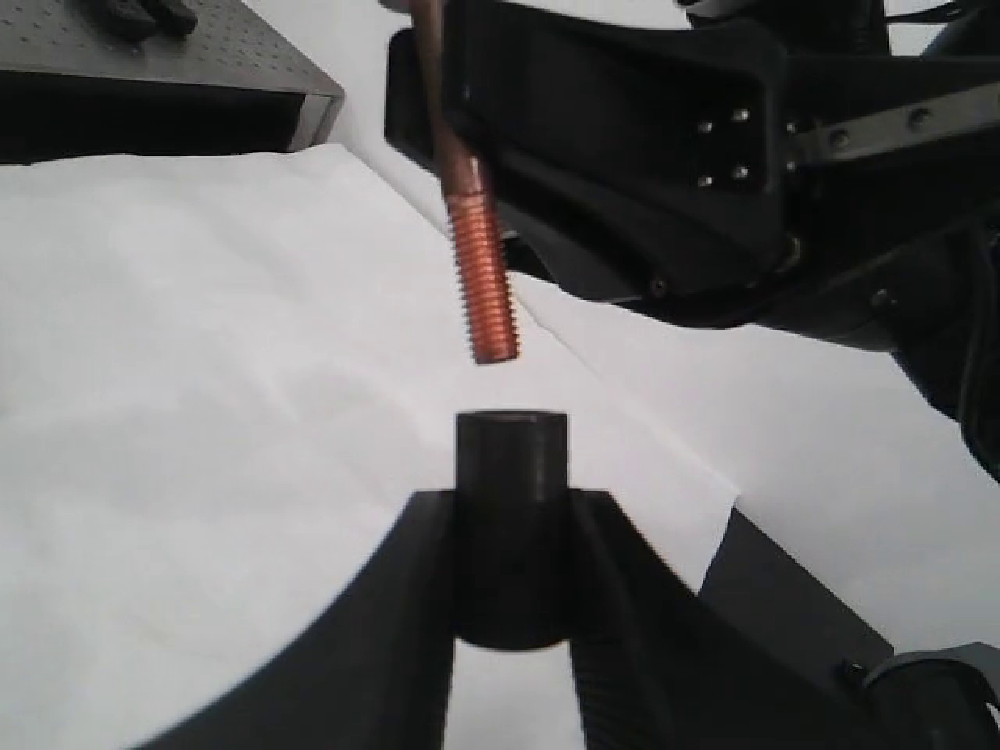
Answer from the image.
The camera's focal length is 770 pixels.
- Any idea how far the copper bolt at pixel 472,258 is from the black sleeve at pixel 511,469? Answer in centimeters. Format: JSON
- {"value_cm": 3.5}
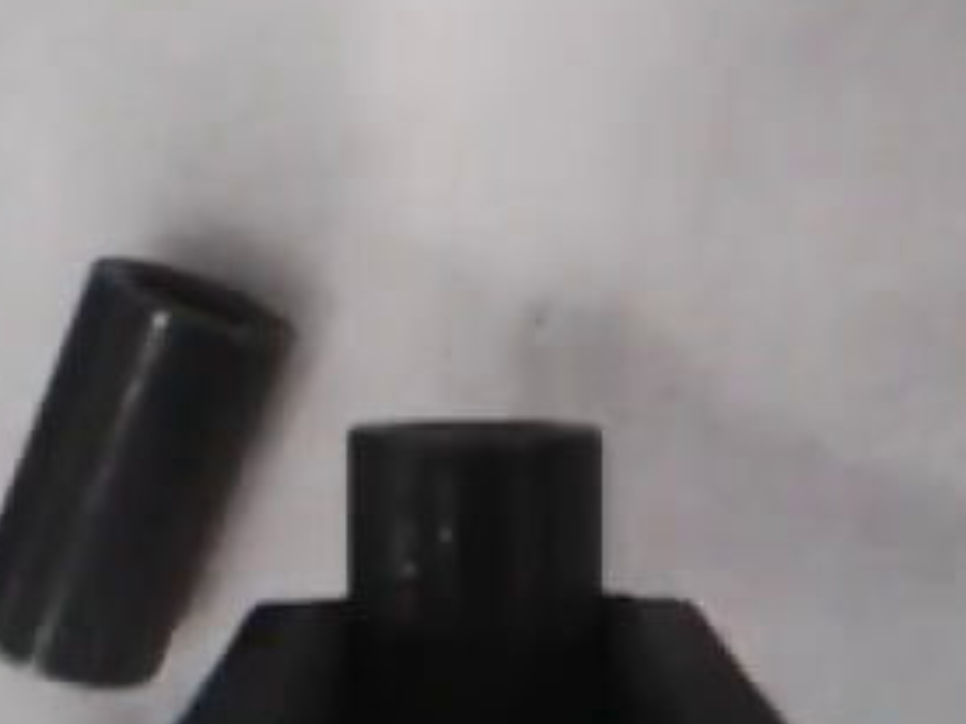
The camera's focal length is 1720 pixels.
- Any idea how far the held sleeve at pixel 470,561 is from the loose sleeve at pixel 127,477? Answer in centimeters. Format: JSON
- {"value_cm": 3.6}
